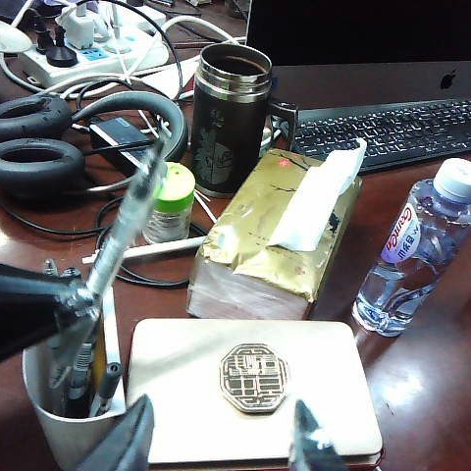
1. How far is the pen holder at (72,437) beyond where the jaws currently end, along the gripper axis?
Approximately 3 inches.
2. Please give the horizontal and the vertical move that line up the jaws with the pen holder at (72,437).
Left: 4 inches, then down: 6 inches.
